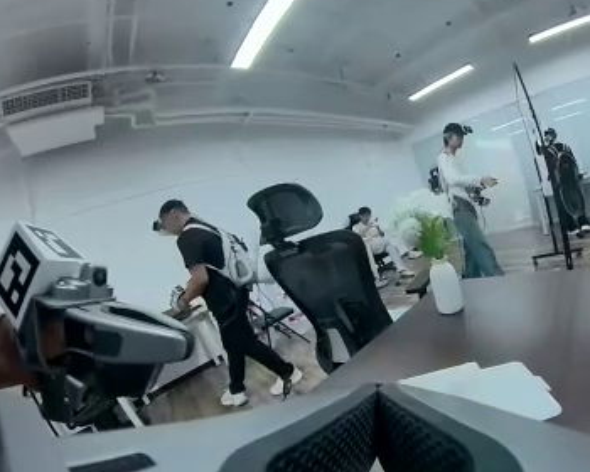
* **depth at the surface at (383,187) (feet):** 15.5
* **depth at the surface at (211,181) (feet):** 11.5
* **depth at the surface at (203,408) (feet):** 6.8
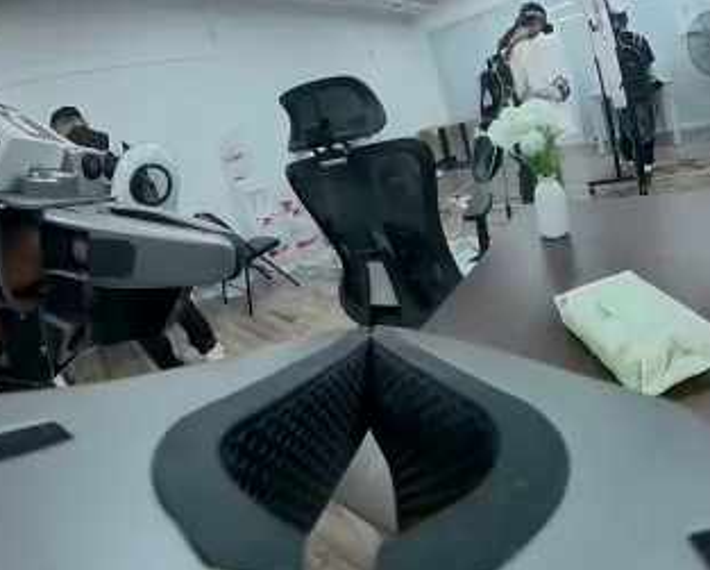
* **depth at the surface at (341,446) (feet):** 0.4
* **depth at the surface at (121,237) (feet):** 0.5
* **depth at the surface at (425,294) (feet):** 3.8
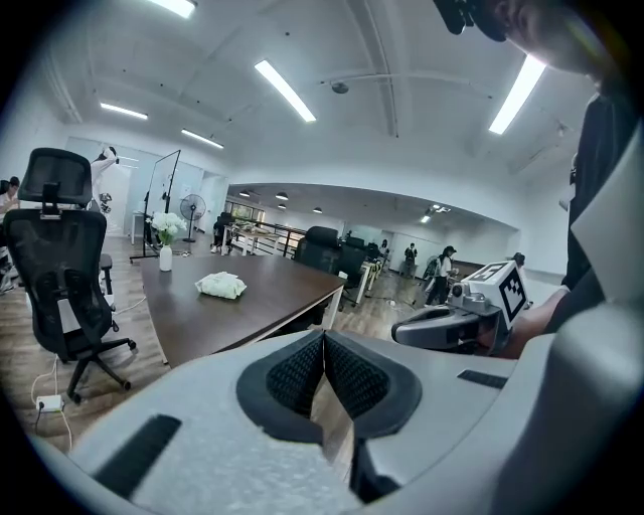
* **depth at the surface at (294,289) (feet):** 2.7
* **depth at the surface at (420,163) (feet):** 7.7
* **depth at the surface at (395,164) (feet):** 8.3
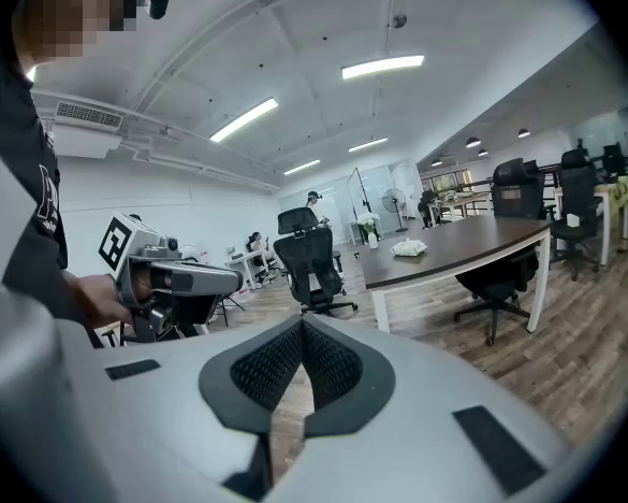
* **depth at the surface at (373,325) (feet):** 4.9
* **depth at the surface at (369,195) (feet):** 17.9
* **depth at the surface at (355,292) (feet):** 7.4
